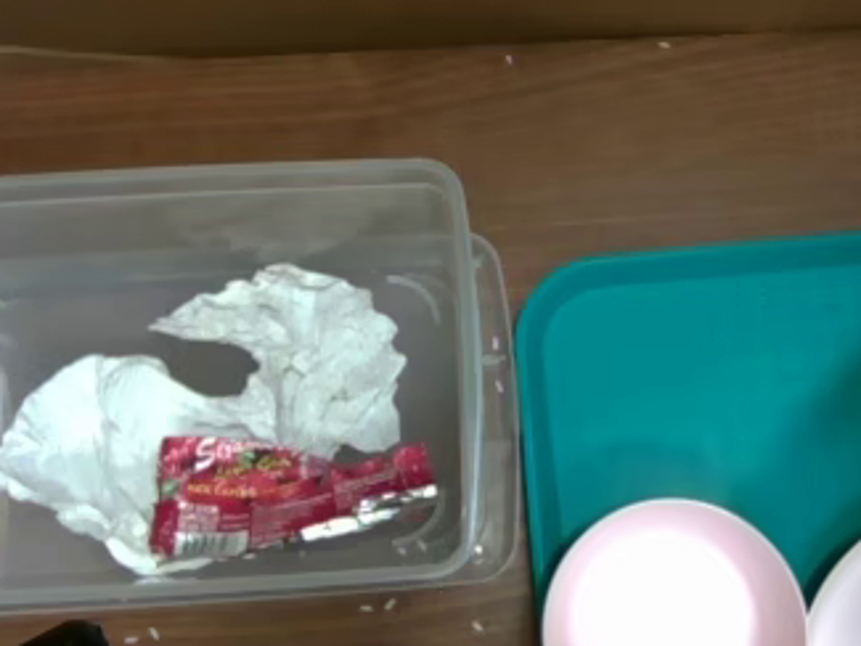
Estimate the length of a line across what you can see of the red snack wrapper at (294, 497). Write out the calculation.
Physical span ≈ 13.3 cm
Edges: (160, 497), (435, 497)
Apparent span = 435 − 160 = 275 px
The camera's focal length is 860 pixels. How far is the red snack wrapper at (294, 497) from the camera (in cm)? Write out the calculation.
Depth = focal length × physical span ÷ apparent span = 860 × 13.3 ÷ 275 = 41.6 cm
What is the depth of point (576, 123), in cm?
50.9
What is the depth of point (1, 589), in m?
0.44
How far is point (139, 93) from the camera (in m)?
0.51
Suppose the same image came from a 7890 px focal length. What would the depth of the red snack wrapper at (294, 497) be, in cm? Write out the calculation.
Depth = focal length × physical span ÷ apparent span = 7890 × 13.3 ÷ 275 = 381.6 cm
